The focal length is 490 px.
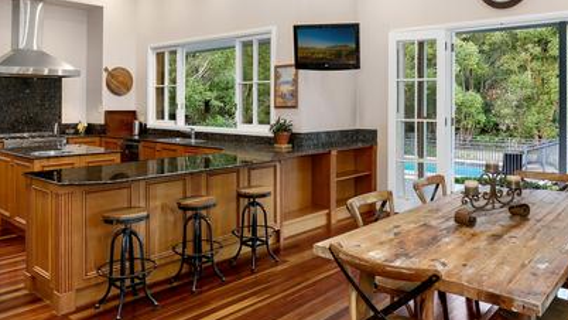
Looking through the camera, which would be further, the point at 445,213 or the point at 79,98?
the point at 79,98

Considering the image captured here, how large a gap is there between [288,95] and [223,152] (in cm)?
104

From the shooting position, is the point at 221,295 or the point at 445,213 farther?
the point at 221,295

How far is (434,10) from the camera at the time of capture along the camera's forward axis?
5.56 m

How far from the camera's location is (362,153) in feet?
20.4

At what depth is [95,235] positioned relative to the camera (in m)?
3.43

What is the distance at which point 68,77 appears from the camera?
7.26 metres

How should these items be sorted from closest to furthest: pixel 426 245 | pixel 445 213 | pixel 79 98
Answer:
1. pixel 426 245
2. pixel 445 213
3. pixel 79 98

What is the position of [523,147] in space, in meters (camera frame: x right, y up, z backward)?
(5.49, 0.27, -11.05)

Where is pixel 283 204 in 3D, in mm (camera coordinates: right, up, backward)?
(-3, -492, -5429)

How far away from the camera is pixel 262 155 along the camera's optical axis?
4.86 meters

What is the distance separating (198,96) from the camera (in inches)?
283

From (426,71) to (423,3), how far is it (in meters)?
0.78

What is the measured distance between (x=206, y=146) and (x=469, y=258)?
14.2ft

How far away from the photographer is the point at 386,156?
6.09 meters

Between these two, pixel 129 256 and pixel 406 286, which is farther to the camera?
pixel 129 256

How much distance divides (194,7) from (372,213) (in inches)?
146

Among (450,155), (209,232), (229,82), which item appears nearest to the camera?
(209,232)

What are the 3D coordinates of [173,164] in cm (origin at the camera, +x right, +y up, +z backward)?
(-91, -4, -410)

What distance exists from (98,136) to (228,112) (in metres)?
2.18

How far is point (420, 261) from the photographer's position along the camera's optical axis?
1.97 m

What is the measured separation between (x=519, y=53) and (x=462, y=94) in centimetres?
172

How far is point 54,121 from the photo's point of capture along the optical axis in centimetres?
764
